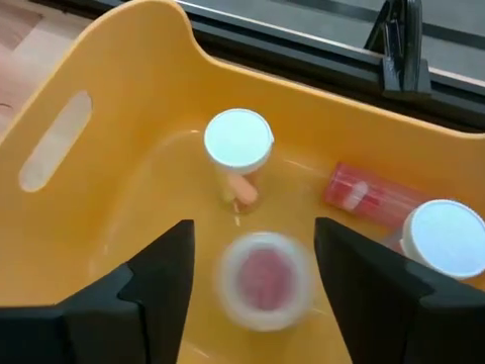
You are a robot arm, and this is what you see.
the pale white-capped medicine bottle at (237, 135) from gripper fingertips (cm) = 4.1
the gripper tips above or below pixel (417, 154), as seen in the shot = below
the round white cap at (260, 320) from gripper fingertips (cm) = 5.9
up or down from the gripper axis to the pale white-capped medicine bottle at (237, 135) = up
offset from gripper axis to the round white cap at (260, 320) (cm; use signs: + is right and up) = (0.3, -5.5)
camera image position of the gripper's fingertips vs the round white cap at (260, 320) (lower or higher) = higher
